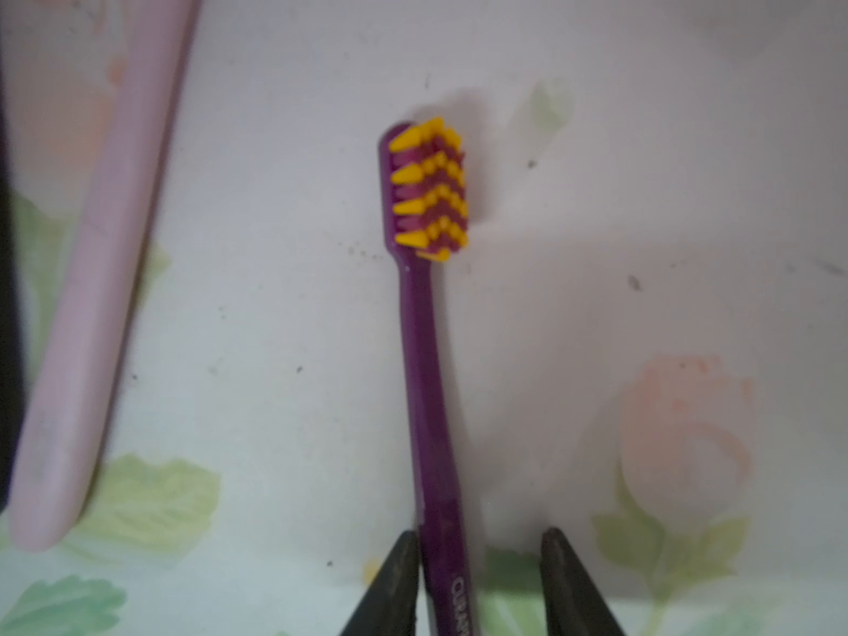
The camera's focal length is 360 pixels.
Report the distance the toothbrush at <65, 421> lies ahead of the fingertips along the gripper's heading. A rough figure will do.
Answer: 1 centimeter
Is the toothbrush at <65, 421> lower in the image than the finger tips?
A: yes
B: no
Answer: B
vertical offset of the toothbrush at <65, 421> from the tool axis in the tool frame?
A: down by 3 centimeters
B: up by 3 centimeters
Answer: B
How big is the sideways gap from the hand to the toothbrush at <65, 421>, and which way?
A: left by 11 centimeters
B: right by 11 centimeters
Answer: A
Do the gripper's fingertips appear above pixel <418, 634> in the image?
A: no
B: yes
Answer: B
